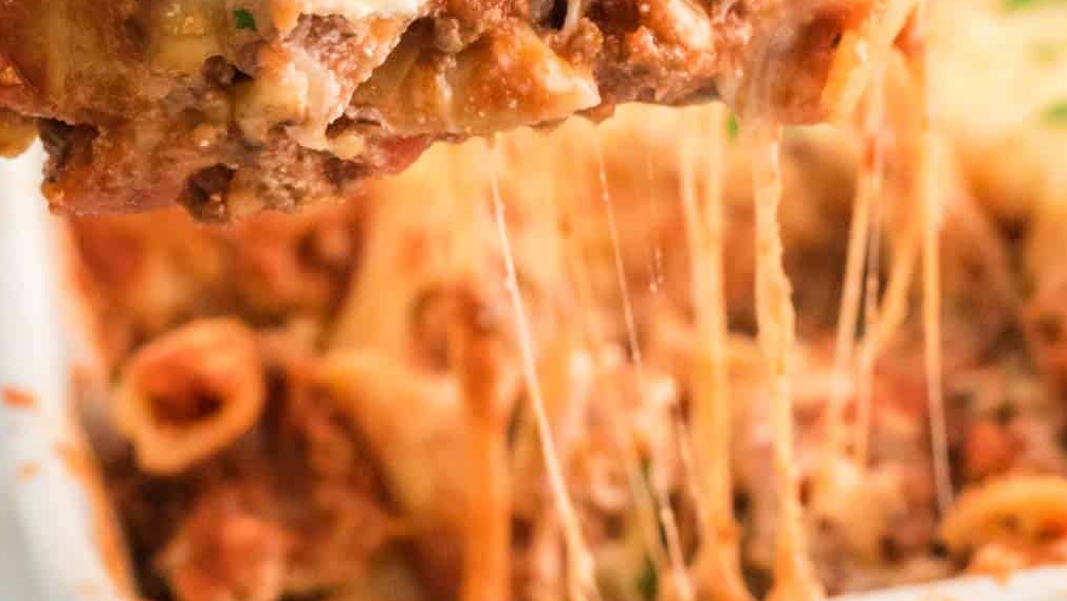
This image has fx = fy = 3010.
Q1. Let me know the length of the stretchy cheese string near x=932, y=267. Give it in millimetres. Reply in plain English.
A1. Around 61 millimeters, longest side.

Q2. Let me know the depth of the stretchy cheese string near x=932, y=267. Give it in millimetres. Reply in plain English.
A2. Its depth is about 357 millimeters.

